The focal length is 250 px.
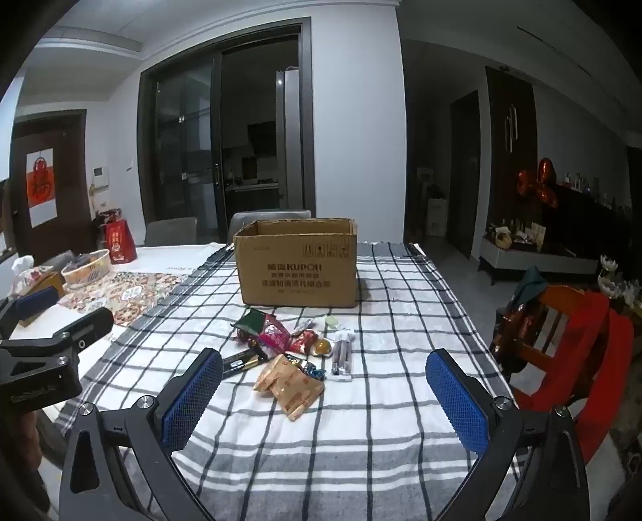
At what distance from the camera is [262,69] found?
2470 millimetres

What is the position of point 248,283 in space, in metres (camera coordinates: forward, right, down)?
(0.479, -0.152, 0.015)

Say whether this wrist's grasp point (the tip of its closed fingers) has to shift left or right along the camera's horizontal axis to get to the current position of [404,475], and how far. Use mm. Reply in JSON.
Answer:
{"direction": "right", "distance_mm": 81}

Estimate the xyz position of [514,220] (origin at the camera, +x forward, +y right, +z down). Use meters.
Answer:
(2.032, 2.034, -0.596)

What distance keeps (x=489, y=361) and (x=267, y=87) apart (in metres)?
4.135

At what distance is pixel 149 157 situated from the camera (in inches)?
62.53

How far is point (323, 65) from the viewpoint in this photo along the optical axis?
1.166m

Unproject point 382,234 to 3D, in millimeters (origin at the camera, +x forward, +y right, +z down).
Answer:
(1627, 393, -283)

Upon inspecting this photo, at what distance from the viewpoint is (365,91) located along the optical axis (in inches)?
48.27

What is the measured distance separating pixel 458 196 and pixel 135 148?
3.745 m

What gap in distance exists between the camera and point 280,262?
0.454 m

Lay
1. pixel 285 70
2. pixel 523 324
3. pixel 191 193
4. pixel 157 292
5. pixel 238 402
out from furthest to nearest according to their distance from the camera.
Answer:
1. pixel 191 193
2. pixel 285 70
3. pixel 157 292
4. pixel 523 324
5. pixel 238 402

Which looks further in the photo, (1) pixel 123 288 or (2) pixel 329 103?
(2) pixel 329 103

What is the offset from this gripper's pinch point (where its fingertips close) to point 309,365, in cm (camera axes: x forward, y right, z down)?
(19.6, -2.2, 8.6)

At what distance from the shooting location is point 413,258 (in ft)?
2.412

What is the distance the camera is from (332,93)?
49.35 inches

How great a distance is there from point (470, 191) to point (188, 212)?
3.043m

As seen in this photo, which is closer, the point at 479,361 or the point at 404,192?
the point at 479,361

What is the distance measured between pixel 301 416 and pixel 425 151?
12.899ft

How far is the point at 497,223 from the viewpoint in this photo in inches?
83.53

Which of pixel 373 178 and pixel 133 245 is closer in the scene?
pixel 133 245

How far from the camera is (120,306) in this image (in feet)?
1.628

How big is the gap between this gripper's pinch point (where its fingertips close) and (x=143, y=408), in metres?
0.095

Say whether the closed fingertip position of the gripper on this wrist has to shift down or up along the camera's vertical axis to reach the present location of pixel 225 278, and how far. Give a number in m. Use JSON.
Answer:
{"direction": "up", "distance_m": 0.031}

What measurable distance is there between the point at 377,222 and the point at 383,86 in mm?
934

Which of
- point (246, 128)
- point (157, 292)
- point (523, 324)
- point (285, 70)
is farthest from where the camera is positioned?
point (246, 128)

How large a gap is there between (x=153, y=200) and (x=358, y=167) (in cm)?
179.5
